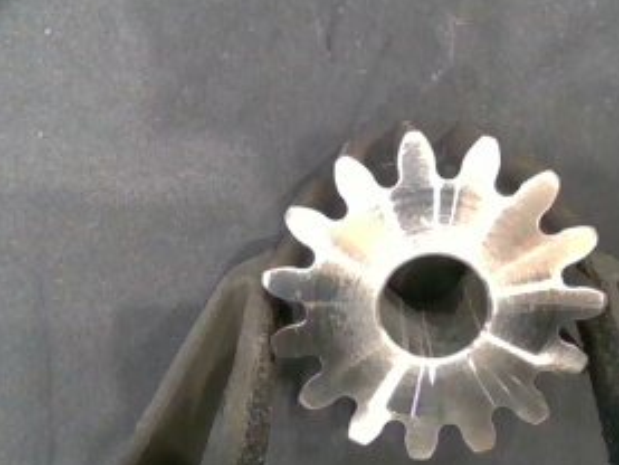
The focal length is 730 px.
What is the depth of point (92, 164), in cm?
13.1
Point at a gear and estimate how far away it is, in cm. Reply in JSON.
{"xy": [470, 327], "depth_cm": 10.8}
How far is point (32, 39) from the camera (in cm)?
12.3
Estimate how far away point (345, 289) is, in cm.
10.4
